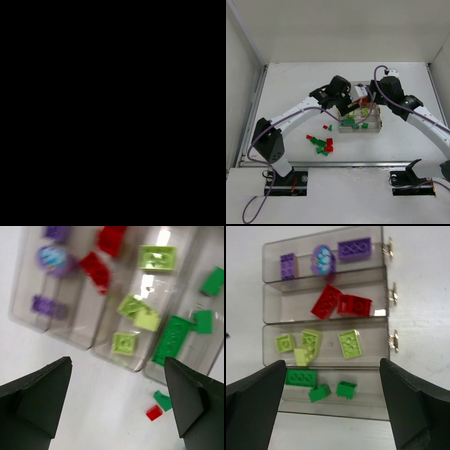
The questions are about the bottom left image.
Prompt: Ignore everything else; how wide is the red brick at (x=154, y=412)?
1) 2.1 inches
2) 1.0 inches
Response: 2

